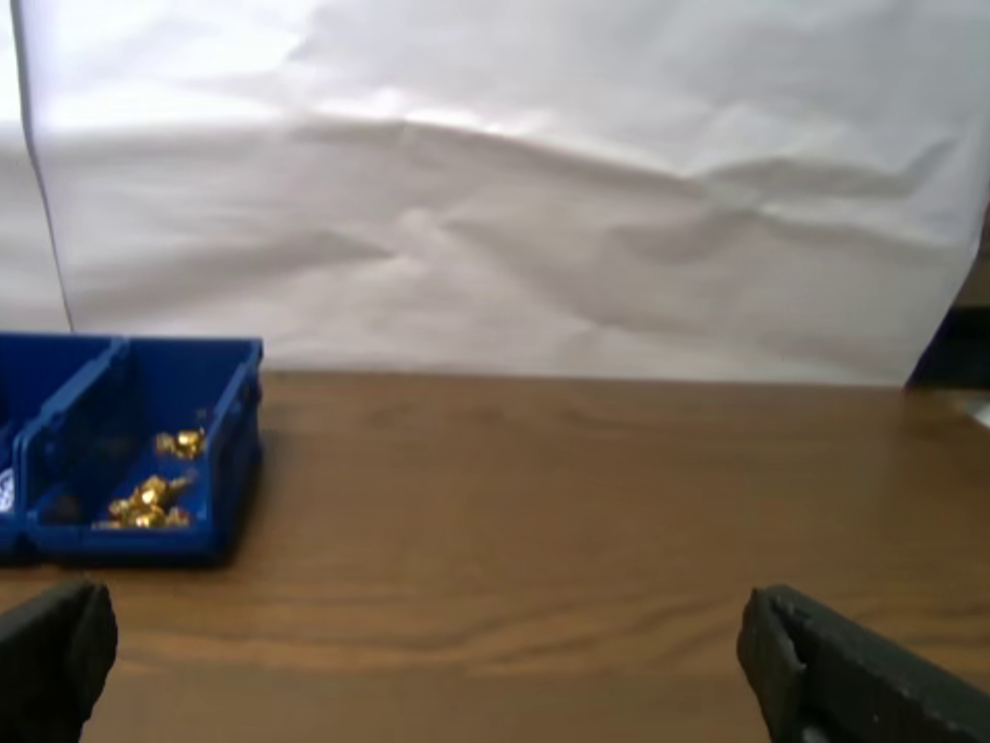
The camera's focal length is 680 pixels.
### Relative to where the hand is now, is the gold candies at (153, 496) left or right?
left

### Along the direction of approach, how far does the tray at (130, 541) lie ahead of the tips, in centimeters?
Around 20.0 cm to go.

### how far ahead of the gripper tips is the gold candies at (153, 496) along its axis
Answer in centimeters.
That'd be 25.8 cm.

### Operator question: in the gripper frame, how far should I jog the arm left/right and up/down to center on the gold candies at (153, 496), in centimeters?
To center the gold candies at (153, 496) on the tool axis, the gripper moves 18.0 cm to the left and 19.1 cm down.

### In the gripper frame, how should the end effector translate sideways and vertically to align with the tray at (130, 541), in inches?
To line the gripper up with the tray at (130, 541) in its own frame, it should move 6.6 in to the left and 6.9 in down.

